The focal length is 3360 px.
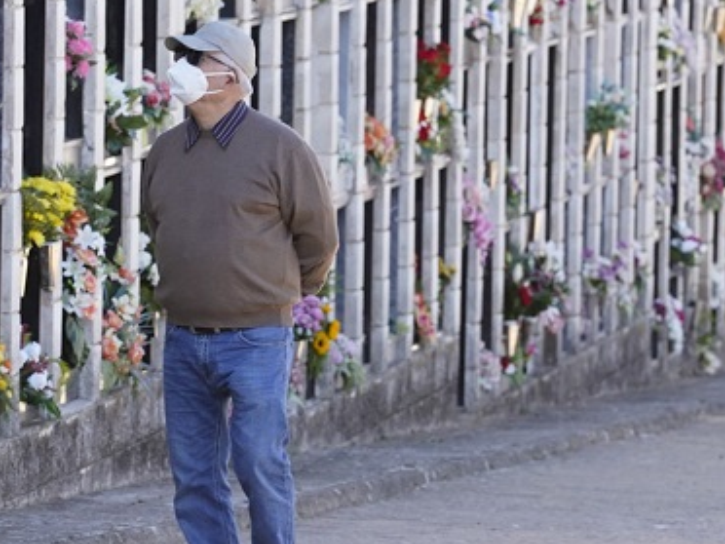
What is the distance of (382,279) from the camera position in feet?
50.6

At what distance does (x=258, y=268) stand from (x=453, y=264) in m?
8.25

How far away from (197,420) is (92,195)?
3236mm

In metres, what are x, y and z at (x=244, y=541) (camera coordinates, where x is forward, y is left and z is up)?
(10.93, 0.38, -0.87)

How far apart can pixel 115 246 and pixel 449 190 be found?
4625mm

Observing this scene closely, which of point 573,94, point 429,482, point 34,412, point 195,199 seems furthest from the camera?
point 573,94

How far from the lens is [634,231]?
20.5m

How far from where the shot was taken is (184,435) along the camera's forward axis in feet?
27.8

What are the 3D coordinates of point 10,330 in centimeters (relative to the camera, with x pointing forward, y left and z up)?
(1103, 116, -19)

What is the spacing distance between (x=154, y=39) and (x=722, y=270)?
11125 mm

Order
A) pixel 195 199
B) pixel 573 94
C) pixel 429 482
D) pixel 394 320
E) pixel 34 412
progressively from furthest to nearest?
pixel 573 94 → pixel 394 320 → pixel 429 482 → pixel 34 412 → pixel 195 199

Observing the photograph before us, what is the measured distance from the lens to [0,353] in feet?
35.1

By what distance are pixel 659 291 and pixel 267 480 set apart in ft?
43.4

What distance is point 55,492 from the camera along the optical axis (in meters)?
11.4

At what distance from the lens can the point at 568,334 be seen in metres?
19.2

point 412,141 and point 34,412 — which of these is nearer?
point 34,412

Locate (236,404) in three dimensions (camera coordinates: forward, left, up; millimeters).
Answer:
(8378, 313, -330)

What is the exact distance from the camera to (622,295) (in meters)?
19.9

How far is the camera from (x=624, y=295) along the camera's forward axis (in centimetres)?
1992

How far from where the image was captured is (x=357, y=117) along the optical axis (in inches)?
587

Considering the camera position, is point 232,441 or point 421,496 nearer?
point 232,441

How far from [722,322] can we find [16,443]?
492 inches

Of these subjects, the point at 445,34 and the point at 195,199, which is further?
the point at 445,34
